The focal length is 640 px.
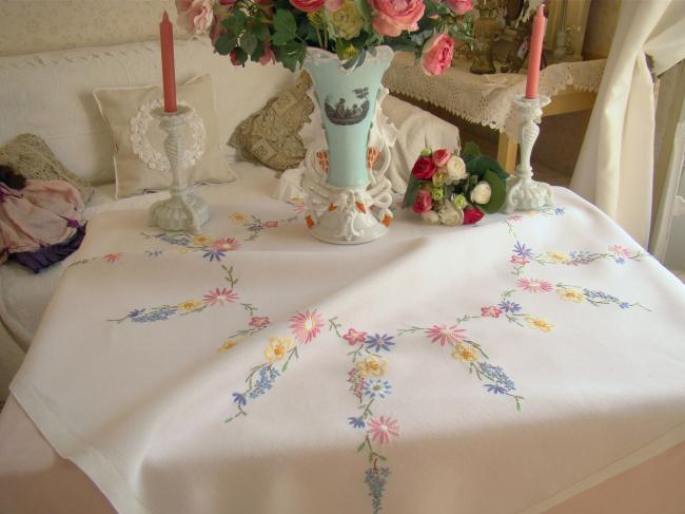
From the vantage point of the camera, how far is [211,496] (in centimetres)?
70

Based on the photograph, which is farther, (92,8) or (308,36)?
(92,8)

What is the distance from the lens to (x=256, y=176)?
2168 mm

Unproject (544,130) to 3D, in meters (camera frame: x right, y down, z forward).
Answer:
(0.88, -0.55, 2.79)

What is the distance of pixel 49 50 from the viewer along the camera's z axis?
2240 millimetres

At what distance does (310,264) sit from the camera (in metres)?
1.01

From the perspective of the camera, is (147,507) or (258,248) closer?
(147,507)

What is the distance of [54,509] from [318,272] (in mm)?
479

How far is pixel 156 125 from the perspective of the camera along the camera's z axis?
2072mm

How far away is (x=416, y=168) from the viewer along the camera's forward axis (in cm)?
114

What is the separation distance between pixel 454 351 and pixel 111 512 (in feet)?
1.49

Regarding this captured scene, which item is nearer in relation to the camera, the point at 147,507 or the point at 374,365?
the point at 147,507

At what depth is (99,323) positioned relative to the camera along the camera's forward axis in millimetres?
919

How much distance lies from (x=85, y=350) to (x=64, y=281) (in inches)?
8.0

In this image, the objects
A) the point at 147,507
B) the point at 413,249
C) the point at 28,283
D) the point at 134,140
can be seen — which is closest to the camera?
the point at 147,507

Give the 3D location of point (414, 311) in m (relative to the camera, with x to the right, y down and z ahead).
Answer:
(0.11, 0.08, 0.94)

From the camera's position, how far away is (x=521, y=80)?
2104 millimetres

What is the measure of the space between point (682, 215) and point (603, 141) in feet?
1.18

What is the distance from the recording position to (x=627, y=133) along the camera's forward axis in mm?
2117

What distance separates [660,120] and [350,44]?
5.52 feet

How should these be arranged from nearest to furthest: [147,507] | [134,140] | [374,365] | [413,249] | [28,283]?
[147,507] → [374,365] → [413,249] → [28,283] → [134,140]

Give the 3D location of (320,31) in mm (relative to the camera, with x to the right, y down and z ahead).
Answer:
(-32, -333, 949)

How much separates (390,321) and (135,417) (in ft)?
1.23
